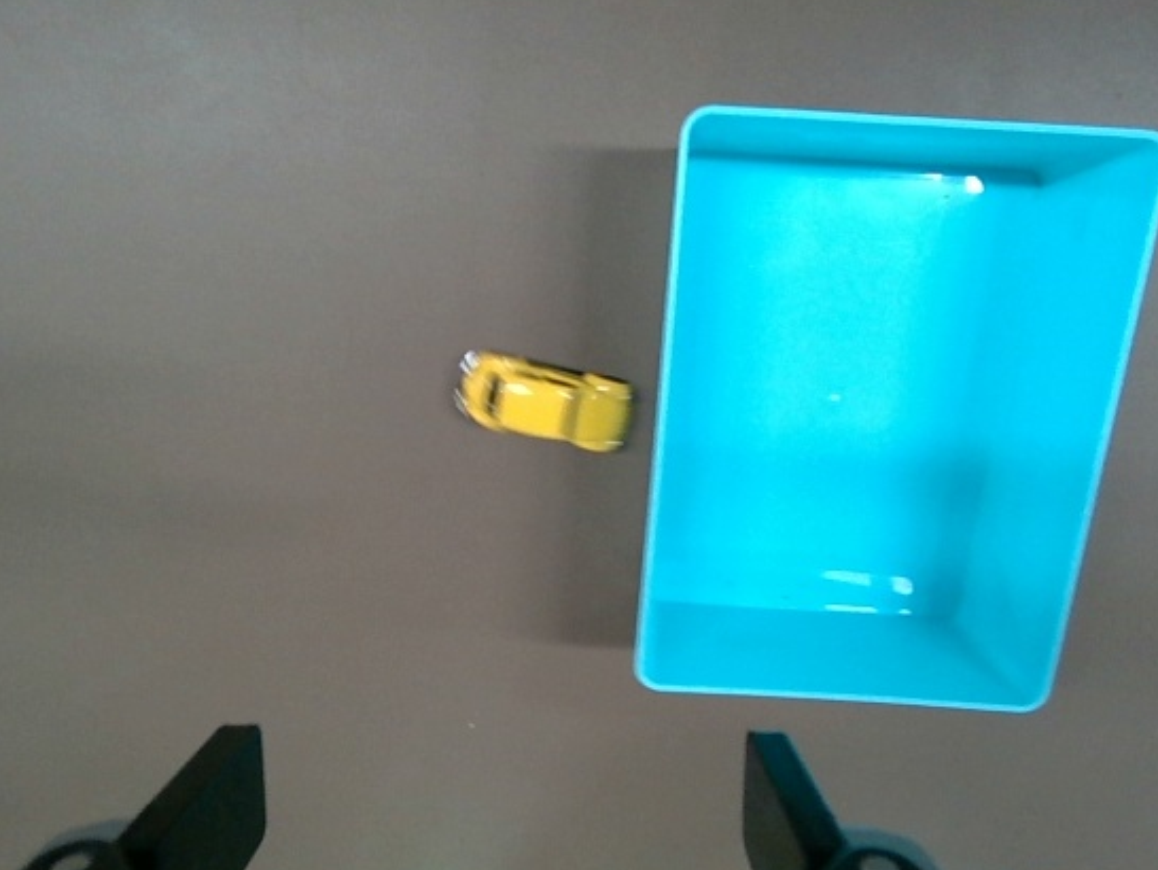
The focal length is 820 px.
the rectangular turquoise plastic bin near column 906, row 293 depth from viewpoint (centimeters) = 51.2
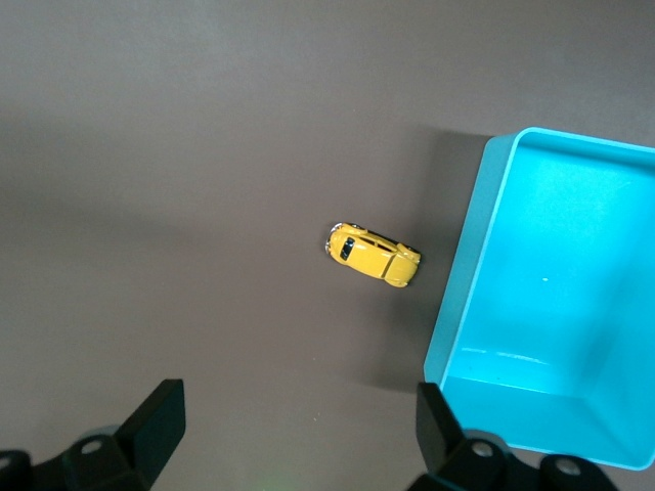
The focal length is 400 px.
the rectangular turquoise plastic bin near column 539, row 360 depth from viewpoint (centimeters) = 49.4
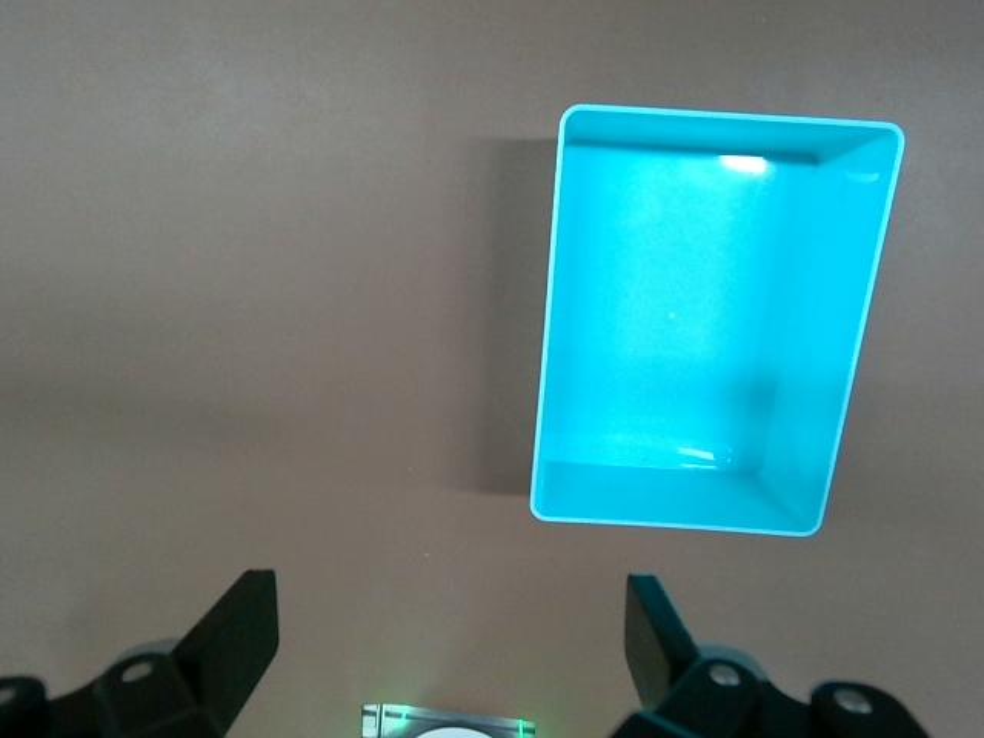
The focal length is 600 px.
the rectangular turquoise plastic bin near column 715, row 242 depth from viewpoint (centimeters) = 52.6
